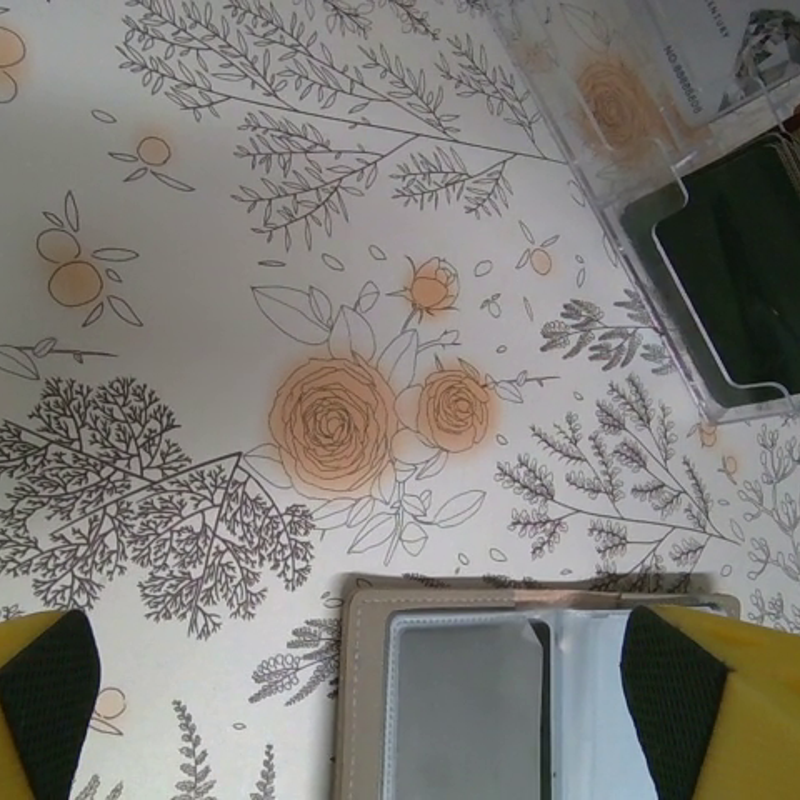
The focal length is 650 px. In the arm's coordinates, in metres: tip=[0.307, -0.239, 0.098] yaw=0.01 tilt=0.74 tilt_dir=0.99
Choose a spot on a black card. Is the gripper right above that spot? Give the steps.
Black card: pixel (765, 275)
Spot straight below the gripper: (210, 577)
Error right in the picture ≈ 0.171 m
Error up in the picture ≈ 0.089 m
Picture right, in the arm's axes = (cos(yaw), sin(yaw)) = (cos(0.01), sin(0.01)) = (1.000, 0.010)
Picture up, in the arm's axes = (-sin(yaw), cos(yaw)) = (-0.010, 1.000)
Move = error right * picture right + error up * picture up = 0.171 * (1.000, 0.010) + 0.089 * (-0.010, 1.000) = (0.170, 0.091) m
Target = tip + move = (0.307, -0.239) + (0.170, 0.091) = (0.477, -0.148) m
Distance to move = sqrt(0.170^2 + 0.091^2) = 0.193 m
Lined up (within 0.02 m)? 0.193 >= 0.02, so no
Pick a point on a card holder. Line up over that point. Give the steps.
Card holder: pixel (524, 692)
Spot straight below the gripper: (210, 577)
Error right in the picture ≈ 0.093 m
Error up in the picture ≈ -0.039 m
Picture right, in the arm's axes = (cos(yaw), sin(yaw)) = (cos(0.01), sin(0.01)) = (1.000, 0.010)
Picture up, in the arm's axes = (-sin(yaw), cos(yaw)) = (-0.010, 1.000)
Move = error right * picture right + error up * picture up = 0.093 * (1.000, 0.010) + (-0.039) * (-0.010, 1.000) = (0.093, -0.038) m
Target = tip + move = (0.307, -0.239) + (0.093, -0.038) = (0.400, -0.277) m
Distance to move = sqrt(0.093^2 + (-0.038)^2) = 0.100 m
Lined up before the move (within 0.02 m)? 0.100 >= 0.02, so no
